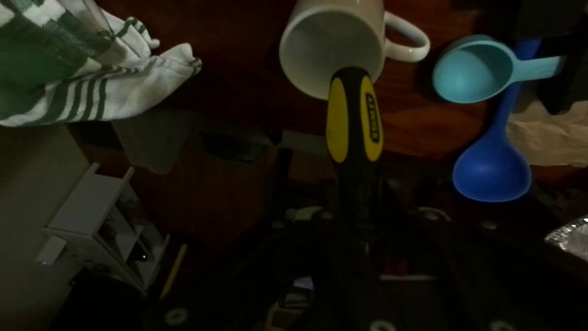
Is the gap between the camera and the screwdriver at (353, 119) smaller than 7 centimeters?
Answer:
no
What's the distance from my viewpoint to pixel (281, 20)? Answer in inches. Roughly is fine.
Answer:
14 inches
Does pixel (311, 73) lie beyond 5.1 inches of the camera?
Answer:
yes
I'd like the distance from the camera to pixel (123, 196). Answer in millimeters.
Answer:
2732 millimeters
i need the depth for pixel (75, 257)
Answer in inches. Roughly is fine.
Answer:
111 inches
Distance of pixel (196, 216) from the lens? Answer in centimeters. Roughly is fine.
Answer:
301 centimeters
